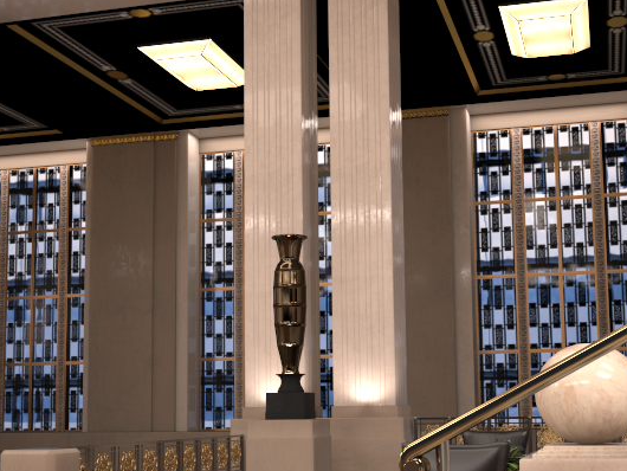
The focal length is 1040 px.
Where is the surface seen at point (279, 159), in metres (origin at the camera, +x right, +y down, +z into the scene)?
(-0.39, -0.87, 12.06)

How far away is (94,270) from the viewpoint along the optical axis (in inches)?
786

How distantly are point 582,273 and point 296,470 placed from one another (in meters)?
9.74

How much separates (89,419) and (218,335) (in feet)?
9.46

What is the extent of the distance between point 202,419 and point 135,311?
2.40m

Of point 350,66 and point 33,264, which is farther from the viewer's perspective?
point 33,264

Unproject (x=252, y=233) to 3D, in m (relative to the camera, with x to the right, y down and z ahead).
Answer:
(-0.70, -0.02, 12.01)

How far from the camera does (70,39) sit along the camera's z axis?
15.5 meters

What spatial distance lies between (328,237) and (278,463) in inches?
389

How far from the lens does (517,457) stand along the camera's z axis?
8.09 metres

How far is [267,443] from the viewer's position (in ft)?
32.5

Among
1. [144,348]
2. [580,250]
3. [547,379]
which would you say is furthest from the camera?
[144,348]

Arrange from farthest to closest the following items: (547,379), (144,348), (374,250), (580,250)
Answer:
(144,348) → (580,250) → (374,250) → (547,379)

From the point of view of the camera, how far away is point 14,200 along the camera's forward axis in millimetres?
21430

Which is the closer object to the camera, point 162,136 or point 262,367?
point 262,367

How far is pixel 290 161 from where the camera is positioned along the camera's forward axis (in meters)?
12.0

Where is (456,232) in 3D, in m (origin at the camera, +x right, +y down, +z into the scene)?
(2.49, -0.05, 18.24)

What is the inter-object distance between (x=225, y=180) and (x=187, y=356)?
11.5ft

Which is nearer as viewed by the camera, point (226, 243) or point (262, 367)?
point (262, 367)

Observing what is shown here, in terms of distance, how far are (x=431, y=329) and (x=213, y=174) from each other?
539 centimetres

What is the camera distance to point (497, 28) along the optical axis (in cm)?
1526

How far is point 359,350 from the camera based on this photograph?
11457 mm

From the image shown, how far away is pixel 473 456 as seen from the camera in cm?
614
